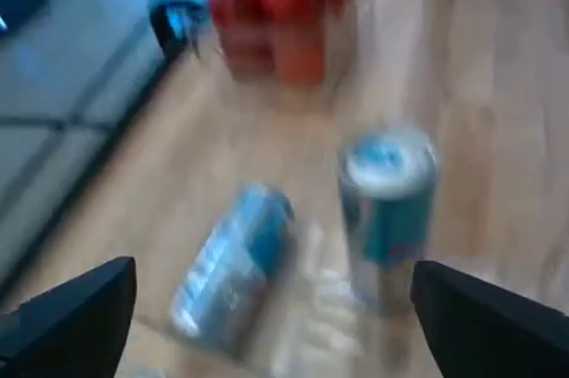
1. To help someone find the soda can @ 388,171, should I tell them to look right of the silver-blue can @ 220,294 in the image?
Yes.
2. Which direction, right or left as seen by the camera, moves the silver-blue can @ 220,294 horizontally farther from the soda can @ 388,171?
Left.
